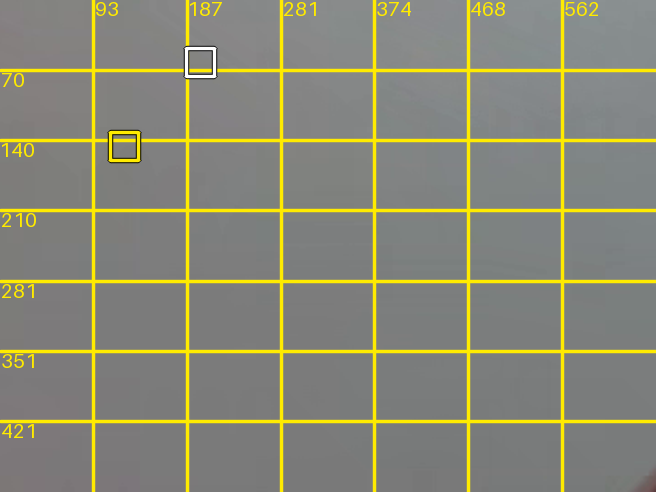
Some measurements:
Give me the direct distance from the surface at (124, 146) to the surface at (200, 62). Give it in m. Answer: 0.067
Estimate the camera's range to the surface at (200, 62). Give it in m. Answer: 0.571
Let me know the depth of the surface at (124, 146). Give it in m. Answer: 0.536
